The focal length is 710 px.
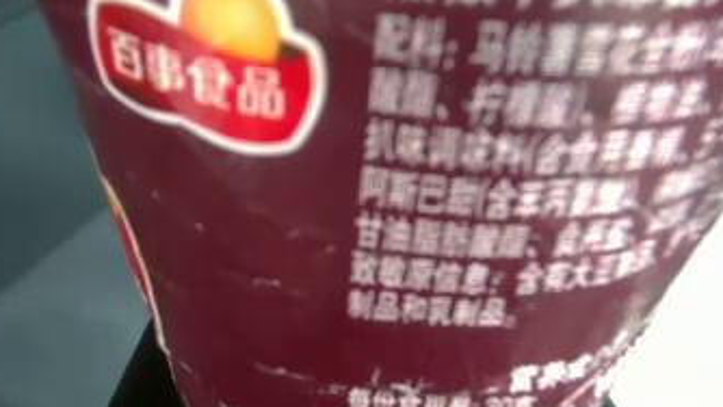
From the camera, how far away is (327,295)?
46 millimetres

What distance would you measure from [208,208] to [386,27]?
1.7cm

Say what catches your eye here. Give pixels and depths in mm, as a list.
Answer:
- can (455, 185): 41 mm

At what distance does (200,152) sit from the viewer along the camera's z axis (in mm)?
43

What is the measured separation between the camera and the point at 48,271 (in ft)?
1.002

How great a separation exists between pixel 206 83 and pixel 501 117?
1.6cm

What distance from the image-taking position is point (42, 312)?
11.40 inches

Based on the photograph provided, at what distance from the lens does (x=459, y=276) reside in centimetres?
4.5

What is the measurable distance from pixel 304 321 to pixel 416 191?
1.3 cm

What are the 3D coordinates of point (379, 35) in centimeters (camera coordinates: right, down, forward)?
(0.1, -0.8, 3.6)

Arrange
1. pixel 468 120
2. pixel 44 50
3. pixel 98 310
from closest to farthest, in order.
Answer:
pixel 468 120 → pixel 98 310 → pixel 44 50

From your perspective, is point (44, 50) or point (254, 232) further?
point (44, 50)

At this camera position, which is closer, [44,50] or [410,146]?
[410,146]

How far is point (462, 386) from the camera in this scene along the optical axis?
0.051 m

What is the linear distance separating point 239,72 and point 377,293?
0.016 metres

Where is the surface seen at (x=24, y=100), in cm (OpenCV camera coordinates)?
(-18.6, -5.8, 38.3)

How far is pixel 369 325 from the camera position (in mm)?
47

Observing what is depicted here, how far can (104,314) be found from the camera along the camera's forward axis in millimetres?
297
